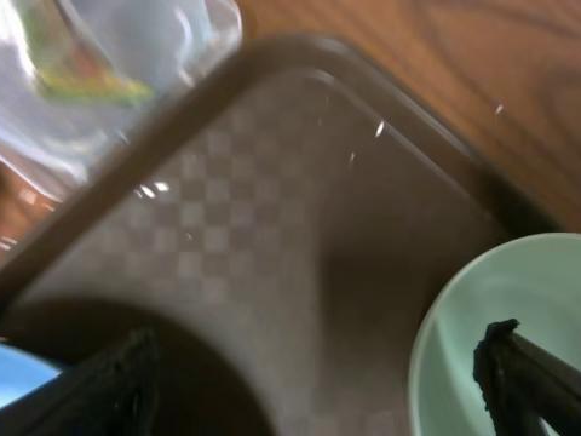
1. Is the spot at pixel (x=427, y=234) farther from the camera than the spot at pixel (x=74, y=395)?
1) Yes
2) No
1
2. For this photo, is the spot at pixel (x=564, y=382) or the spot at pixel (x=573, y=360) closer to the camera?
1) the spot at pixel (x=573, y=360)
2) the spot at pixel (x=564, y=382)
2
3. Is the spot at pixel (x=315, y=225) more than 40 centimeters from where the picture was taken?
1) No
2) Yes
1
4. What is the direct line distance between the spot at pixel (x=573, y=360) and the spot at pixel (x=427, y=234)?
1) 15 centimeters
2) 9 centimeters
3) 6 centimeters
2
